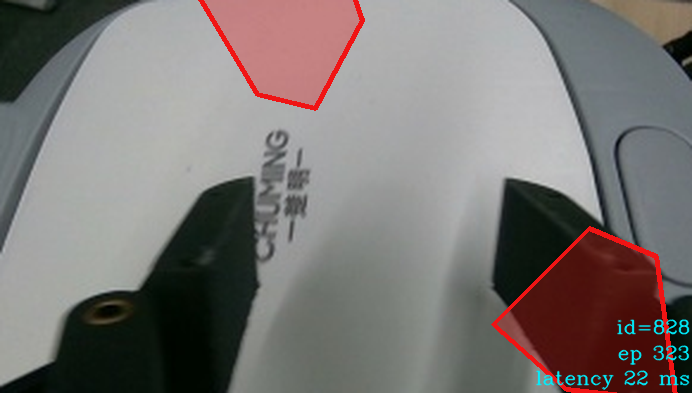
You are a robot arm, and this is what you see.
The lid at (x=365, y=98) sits 146 mm from the camera.
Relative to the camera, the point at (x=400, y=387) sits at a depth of 106 mm.
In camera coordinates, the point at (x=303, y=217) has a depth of 131 mm.
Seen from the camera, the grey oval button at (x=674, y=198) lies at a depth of 124 mm.
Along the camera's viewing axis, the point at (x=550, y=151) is 132 mm out.
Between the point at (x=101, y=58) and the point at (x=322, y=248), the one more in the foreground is the point at (x=322, y=248).
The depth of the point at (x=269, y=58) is 158 mm.
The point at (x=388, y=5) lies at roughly 162 mm from the camera.
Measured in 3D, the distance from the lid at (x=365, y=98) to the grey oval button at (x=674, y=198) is 81 mm.
